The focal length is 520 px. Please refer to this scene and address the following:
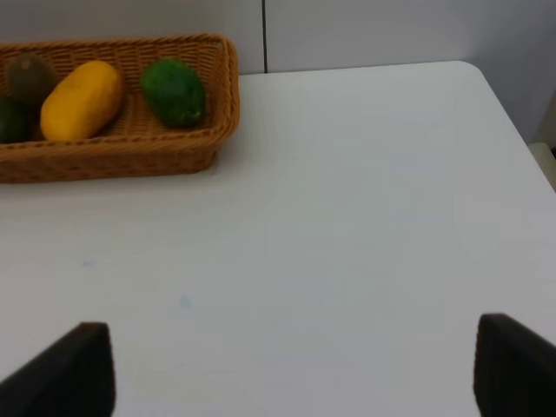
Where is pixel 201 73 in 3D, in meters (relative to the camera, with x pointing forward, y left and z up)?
(0.644, 0.093, 0.170)

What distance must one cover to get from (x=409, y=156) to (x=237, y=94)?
195 millimetres

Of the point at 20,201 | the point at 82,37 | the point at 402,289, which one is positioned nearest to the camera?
the point at 402,289

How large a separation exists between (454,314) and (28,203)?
41.1 cm

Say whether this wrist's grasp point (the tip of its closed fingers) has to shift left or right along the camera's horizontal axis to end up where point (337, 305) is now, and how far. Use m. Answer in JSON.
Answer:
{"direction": "right", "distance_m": 0.045}

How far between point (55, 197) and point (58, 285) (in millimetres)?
114

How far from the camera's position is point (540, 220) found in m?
0.494

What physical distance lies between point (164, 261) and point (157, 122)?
20.5cm

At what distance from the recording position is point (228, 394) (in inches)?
14.97

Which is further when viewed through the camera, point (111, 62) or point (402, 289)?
point (111, 62)

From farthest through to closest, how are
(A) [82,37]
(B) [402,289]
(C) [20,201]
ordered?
(A) [82,37] → (C) [20,201] → (B) [402,289]

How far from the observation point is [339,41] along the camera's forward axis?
66.2 cm

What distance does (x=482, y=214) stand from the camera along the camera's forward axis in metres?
0.501

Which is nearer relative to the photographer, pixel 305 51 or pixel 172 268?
pixel 172 268

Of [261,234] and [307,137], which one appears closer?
[261,234]

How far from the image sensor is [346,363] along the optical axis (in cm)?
39.5

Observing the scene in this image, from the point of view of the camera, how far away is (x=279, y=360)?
39.9 cm

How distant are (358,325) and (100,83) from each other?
1.247 feet

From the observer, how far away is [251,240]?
1.585ft

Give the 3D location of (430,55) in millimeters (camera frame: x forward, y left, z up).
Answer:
(687, -200, 205)

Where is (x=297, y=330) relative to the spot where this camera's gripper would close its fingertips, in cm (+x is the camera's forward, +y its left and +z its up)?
(29.6, -1.2, -6.3)

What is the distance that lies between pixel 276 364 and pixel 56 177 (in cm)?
30.1

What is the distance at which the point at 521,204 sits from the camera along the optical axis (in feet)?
1.667

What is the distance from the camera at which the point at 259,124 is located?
0.607 metres

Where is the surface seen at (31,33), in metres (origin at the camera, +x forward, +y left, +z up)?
(0.627, 0.291, 0.212)

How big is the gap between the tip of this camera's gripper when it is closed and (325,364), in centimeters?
29.0

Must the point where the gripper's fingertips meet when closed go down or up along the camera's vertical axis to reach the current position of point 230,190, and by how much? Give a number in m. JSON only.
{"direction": "up", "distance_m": 0.053}
